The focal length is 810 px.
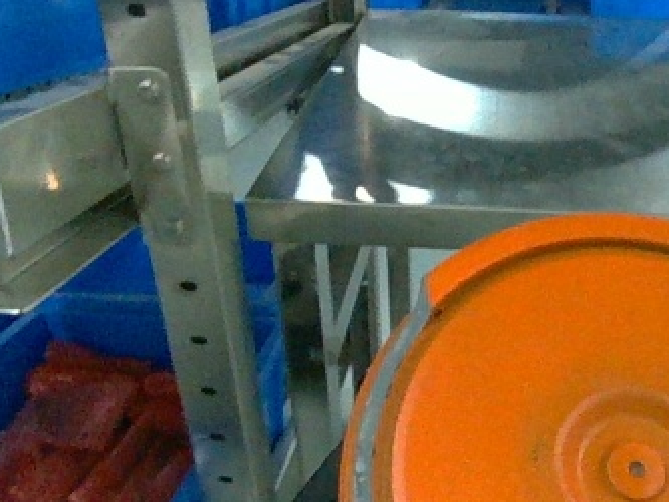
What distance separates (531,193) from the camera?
63.5 cm

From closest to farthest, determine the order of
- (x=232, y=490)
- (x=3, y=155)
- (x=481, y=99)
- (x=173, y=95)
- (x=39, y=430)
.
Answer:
(x=3, y=155)
(x=173, y=95)
(x=232, y=490)
(x=481, y=99)
(x=39, y=430)

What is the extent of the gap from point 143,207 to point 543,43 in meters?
0.634

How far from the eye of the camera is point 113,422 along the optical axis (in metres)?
0.999

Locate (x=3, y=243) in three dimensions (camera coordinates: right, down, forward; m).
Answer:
(-0.164, -0.003, 0.437)

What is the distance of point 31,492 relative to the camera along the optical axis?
90.0 centimetres

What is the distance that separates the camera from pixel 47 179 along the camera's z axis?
0.467 meters

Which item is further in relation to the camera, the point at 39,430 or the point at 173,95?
the point at 39,430

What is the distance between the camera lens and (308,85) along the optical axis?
91.5cm

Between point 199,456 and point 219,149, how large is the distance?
264 mm

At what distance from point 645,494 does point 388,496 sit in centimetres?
2.1

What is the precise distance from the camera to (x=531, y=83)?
0.870m

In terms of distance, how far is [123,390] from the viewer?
1.037 m

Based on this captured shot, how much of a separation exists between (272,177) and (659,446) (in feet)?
2.013

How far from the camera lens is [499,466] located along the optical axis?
0.065 metres

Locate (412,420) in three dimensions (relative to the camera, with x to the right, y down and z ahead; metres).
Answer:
(0.007, 0.014, 0.067)

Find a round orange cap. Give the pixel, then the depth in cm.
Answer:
(643, 488), 6.3 cm

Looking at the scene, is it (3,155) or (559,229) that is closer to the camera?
(559,229)
